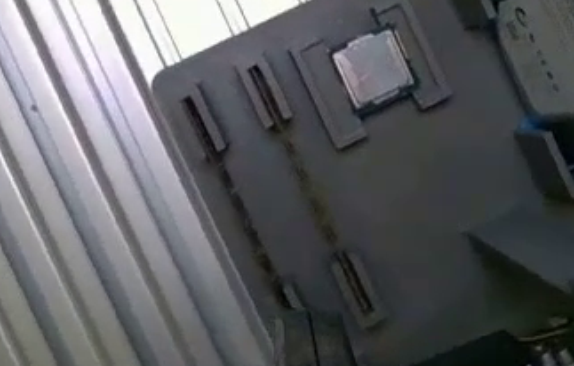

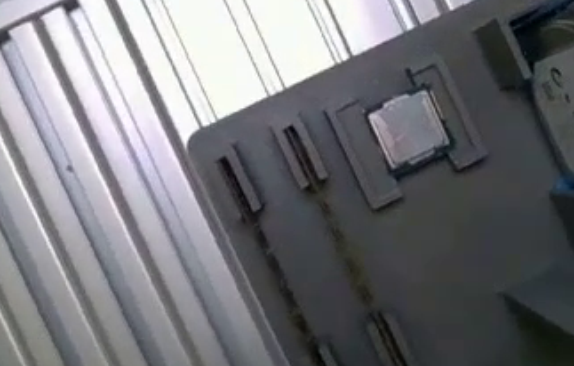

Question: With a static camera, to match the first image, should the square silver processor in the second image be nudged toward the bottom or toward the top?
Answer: toward the top

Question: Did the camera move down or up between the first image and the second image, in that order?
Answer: up

